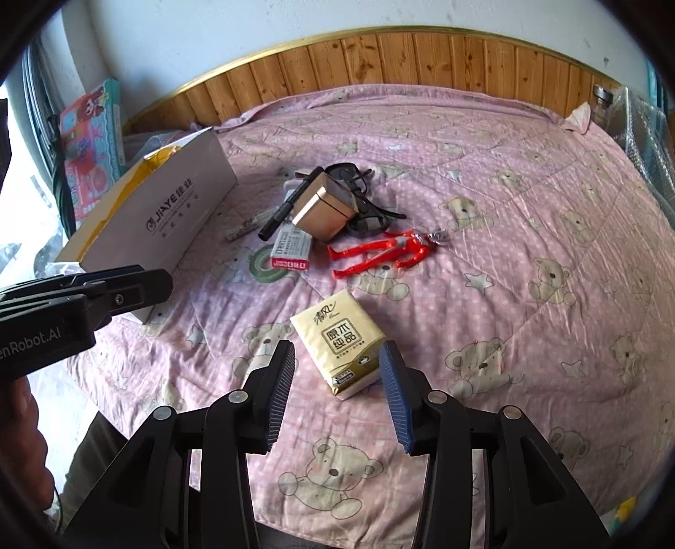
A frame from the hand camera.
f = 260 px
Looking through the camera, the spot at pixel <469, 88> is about 478 mm away.
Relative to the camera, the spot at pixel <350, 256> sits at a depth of 264 mm.
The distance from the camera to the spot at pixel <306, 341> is 173 mm.
